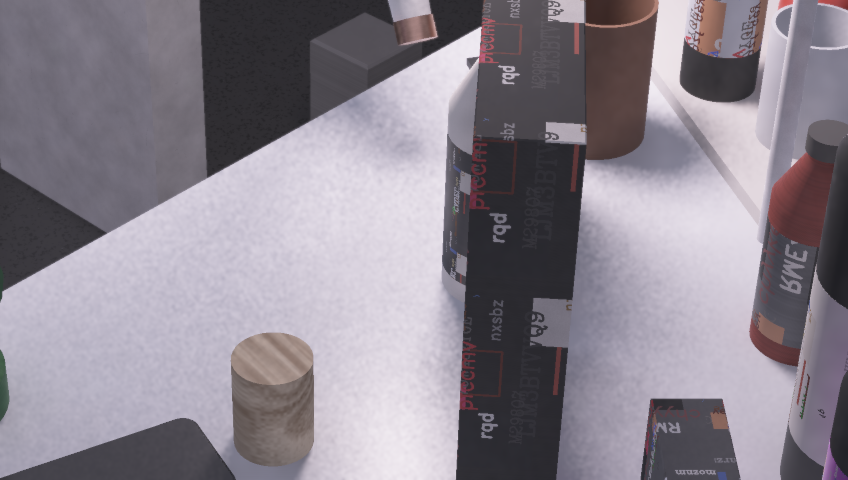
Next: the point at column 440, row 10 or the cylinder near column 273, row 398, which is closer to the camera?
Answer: The cylinder near column 273, row 398.
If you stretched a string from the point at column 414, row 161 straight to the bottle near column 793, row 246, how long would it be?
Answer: 0.34 metres.
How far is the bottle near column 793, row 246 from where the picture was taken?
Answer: 1.25 metres.
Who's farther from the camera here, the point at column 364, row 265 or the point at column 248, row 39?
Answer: The point at column 248, row 39.
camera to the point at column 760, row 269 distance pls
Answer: 1.29 metres.
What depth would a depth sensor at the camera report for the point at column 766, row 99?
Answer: 1.48 metres.
